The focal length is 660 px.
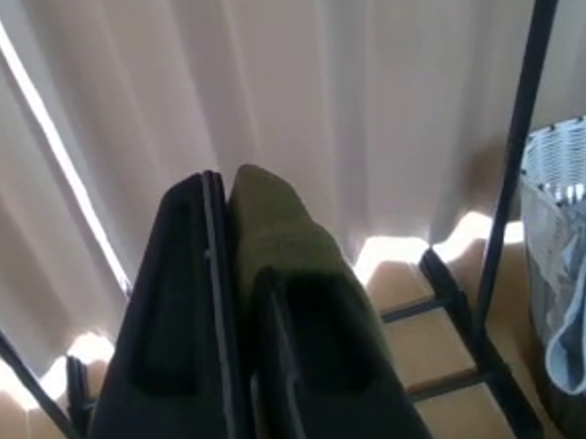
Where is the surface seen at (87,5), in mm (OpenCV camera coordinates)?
(-249, -260, 761)

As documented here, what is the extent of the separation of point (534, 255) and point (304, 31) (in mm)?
447

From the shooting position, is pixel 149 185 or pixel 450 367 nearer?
pixel 149 185

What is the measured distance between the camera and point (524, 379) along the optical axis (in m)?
1.189

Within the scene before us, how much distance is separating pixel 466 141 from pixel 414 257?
287 millimetres

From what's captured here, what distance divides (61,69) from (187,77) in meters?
0.166

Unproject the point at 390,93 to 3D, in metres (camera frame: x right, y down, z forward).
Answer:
(0.141, -0.195, 1.053)

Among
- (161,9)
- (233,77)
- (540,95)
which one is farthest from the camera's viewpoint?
(540,95)

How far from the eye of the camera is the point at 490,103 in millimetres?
1133

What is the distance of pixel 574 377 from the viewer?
0.840 meters

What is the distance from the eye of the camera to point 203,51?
859mm

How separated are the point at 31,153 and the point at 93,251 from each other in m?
0.231

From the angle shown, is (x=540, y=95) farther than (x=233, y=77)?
Yes

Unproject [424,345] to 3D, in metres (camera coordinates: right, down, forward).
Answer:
(0.230, 0.230, 1.262)

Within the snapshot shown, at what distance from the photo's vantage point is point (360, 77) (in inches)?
39.41

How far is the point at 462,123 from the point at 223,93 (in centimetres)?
42.2

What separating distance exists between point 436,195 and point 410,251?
153 millimetres

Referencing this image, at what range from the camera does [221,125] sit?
958 millimetres

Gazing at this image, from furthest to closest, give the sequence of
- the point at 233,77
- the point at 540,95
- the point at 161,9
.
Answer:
the point at 540,95, the point at 233,77, the point at 161,9

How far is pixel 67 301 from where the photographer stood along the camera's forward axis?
1.175 meters

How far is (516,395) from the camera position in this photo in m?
1.173

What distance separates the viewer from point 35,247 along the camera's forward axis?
1054 millimetres
